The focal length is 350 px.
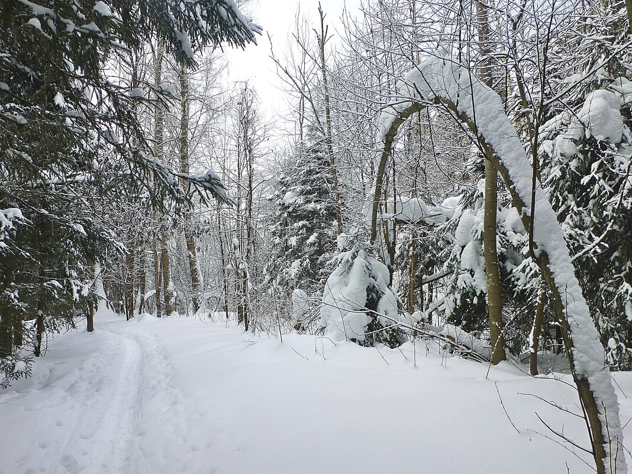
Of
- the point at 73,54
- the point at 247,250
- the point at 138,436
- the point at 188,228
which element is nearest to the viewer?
the point at 73,54

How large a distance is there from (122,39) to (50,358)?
23.2ft

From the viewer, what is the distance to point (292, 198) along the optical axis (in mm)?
13297

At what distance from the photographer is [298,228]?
13.3 m

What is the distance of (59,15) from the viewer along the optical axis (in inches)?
112

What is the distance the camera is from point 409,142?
7.09 meters

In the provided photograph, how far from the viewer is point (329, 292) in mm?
5008

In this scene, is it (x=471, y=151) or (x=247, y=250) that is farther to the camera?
(x=247, y=250)

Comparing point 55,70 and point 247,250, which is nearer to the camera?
point 55,70

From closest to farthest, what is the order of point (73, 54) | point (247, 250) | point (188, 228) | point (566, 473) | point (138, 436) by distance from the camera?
point (566, 473)
point (73, 54)
point (138, 436)
point (247, 250)
point (188, 228)

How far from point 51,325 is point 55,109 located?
579cm

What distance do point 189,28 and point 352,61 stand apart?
11.0ft

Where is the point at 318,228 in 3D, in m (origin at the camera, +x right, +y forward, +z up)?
(0.08, 13.22, 0.32)

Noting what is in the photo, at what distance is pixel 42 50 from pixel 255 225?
387 inches

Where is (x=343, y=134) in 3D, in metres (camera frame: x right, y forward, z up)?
(0.52, 6.52, 1.94)

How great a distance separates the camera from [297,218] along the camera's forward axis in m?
13.6

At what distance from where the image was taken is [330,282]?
197 inches

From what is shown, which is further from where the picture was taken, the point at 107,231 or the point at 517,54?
the point at 107,231

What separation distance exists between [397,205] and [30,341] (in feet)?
26.0

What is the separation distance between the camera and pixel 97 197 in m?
5.50

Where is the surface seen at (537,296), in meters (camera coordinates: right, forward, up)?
(2.56, 3.99, -0.68)

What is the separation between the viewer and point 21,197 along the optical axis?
4.80 m

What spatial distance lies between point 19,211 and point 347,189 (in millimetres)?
6521
